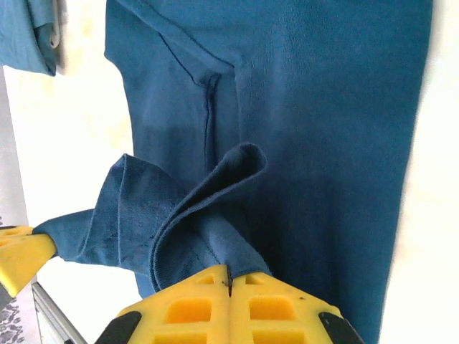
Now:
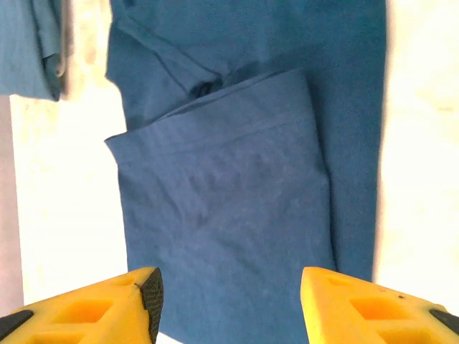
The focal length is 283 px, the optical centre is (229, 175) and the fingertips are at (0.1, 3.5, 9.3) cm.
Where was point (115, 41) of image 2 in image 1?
[113, 15]
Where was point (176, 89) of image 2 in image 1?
[183, 75]
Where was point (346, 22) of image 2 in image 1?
[385, 20]
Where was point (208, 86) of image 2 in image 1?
[218, 77]
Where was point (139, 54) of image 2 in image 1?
[141, 34]
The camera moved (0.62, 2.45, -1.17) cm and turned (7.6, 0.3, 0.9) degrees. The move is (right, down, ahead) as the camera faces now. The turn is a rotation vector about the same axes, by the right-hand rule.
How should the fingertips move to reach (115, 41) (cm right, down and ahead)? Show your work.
Same point in image 1: (113, 15)
Lens distortion: small
With the camera's turn undone = (113, 15) rotated by (-7.6, -0.3, -0.9) degrees = (116, 63)
Shift in y = 63 - 41 = 22 px
Pixels from centre = 63 - 175 = -112 px
Depth = (focal length × move down - pixels from centre × move ahead) / shift = (283 × 2.45 - (-112) × (-1.17)) / 22 = (693.35 - 131.04) / 22 = 562.31 / 22 = 25.6 cm
Right of the camera ≈ -10.4 cm
Down from the camera ≈ -12.2 cm
Offset = (right, down, depth) - fingertips = (-10.4, -12.2, 25.6) - (0.1, 3.5, 9.3) = (-10.5, -15.7, 16.3) cm
Between the fingers? no
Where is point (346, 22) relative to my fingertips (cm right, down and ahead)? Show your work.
Same point in image 1: (385, 20)
Lens distortion: small
With the camera's turn undone = (385, 20) rotated by (-7.6, -0.3, -0.9) degrees = (372, 64)
Shift in y = 64 - 22 = 42 px
Pixels from centre = 64 - 175 = -111 px
Depth = (focal length × move down - pixels from centre × move ahead) / shift = (283 × 2.45 - (-111) × (-1.17)) / 42 = (693.35 - 129.87) / 42 = 563.48 / 42 = 13.4 cm
Right of the camera = (x - centre x) × depth / focal length = (346 - 229) × 13.4 / 283 = 5.5 cm
Down from the camera = (y - centre y) × depth / focal length = (22 - 175) × 13.4 / 283 = -7.2 cm
Offset = (right, down, depth) - fingertips = (5.5, -7.2, 13.4) - (0.1, 3.5, 9.3) = (5.4, -10.7, 4.1) cm
Between the fingers? no
